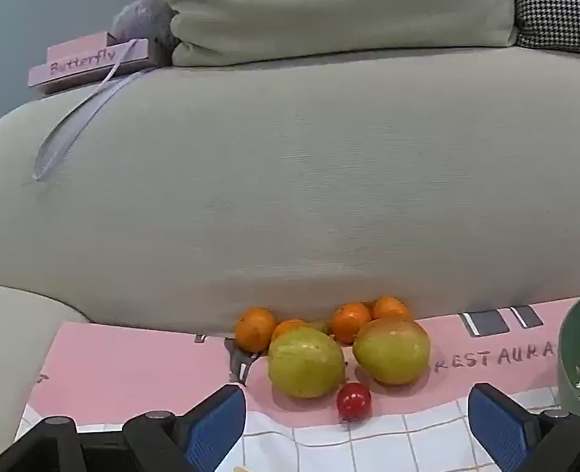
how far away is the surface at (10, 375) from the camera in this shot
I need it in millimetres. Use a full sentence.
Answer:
Relative to the camera, the surface at (10, 375) sits at a depth of 413 millimetres.
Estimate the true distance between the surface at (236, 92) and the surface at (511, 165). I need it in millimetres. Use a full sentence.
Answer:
The 3D distance between the surface at (236, 92) and the surface at (511, 165) comes to 307 millimetres.
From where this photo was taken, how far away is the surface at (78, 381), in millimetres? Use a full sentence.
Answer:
The distance from the camera to the surface at (78, 381) comes out to 429 millimetres.
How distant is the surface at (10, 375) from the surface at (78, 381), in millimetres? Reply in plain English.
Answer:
Straight-line distance, the surface at (78, 381) to the surface at (10, 375): 82 millimetres.
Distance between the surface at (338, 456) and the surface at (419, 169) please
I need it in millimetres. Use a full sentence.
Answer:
The distance separating the surface at (338, 456) and the surface at (419, 169) is roughly 293 millimetres.
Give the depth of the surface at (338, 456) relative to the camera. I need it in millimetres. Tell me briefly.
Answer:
The depth of the surface at (338, 456) is 348 millimetres.
